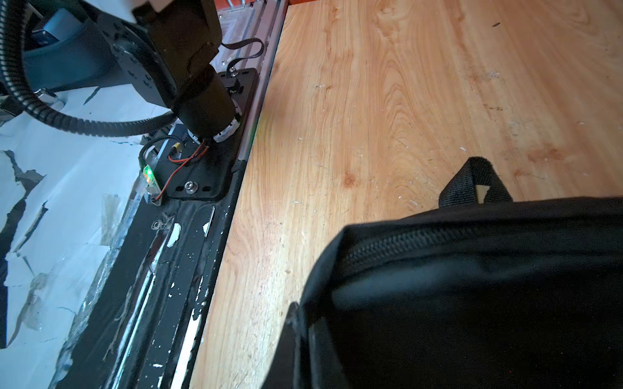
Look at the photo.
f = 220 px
**Question:** How much distance separates the camera from the spot at pixel (521, 184)?
**Answer:** 0.183 m

**Question:** Please give distance of the spot at pixel (370, 88) from the spot at pixel (318, 129).
**Answer:** 0.084 m

**Question:** If I'm looking through this camera, how far away is the spot at pixel (318, 129)?
**Answer:** 0.256 m

